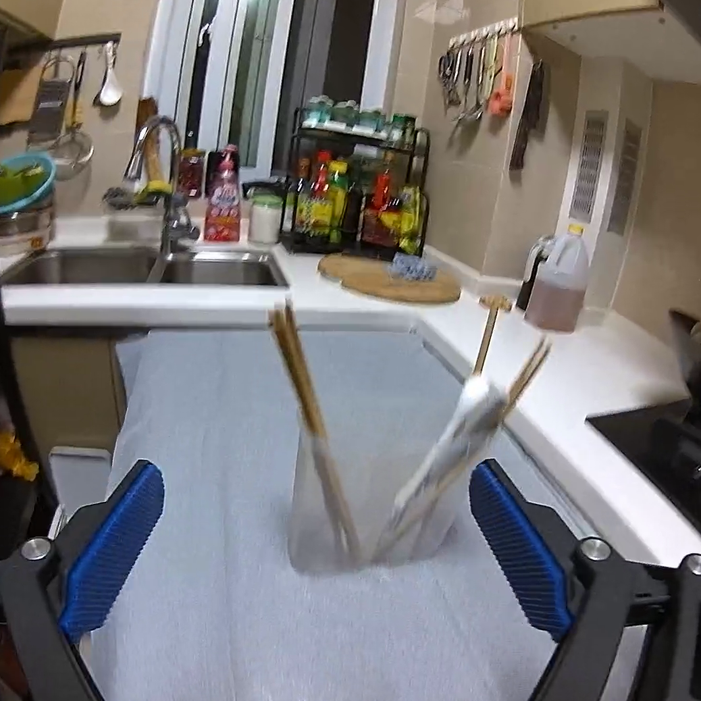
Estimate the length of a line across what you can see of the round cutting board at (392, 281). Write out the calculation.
Physical size ≈ 33.6 cm
Edges: (319, 270), (460, 292)
Size in pixels = √((460 - 319)² + (292 - 270)²) = 143 px
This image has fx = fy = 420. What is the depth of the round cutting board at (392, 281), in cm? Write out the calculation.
Distance = focal length · physical size / size in pixels = 420 · 33.6 / 143 = 98.7 cm
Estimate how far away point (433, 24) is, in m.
1.03
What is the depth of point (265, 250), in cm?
115.6
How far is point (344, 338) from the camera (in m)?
0.76
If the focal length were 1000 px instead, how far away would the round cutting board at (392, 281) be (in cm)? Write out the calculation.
Distance = focal length · physical size / size in pixels = 1000 · 33.6 / 143 = 235.0 cm
